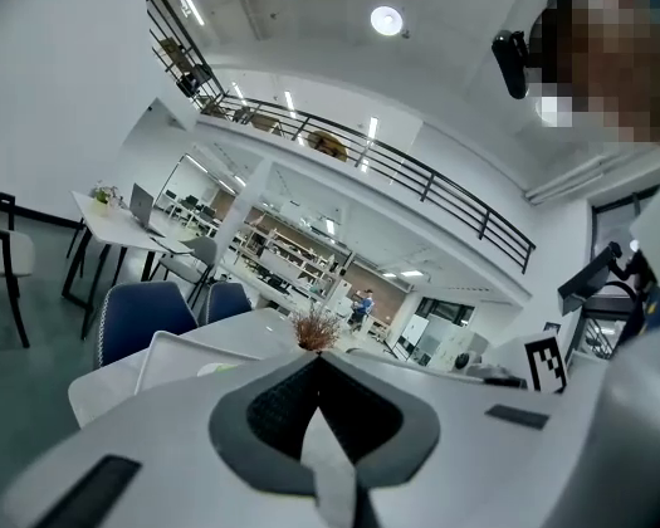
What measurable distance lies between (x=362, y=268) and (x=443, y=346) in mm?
3870

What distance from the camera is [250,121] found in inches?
136.60

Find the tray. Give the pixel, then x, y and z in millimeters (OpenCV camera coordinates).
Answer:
(174, 355), at (-389, 234, 365)

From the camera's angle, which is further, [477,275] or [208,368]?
[477,275]

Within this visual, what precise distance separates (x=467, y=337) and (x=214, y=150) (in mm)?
7420

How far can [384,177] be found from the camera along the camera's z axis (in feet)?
10.516

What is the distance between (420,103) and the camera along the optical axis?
2.941 m

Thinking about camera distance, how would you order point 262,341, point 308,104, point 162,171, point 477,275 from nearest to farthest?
point 262,341
point 477,275
point 162,171
point 308,104

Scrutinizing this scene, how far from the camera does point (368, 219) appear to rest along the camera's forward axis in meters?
3.947

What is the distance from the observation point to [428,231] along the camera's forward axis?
109.38 inches

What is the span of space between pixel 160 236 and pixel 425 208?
3228 mm

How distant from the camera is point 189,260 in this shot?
9.920ft

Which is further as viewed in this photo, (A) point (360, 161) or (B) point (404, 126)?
(B) point (404, 126)

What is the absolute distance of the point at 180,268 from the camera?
1.545 meters

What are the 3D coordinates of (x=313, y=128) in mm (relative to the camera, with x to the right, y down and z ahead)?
(-304, -2820, 3455)

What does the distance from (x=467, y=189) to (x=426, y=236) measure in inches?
59.34

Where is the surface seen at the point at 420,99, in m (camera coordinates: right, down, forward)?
(1.842, -3.221, 2.889)

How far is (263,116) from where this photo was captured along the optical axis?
11.225ft
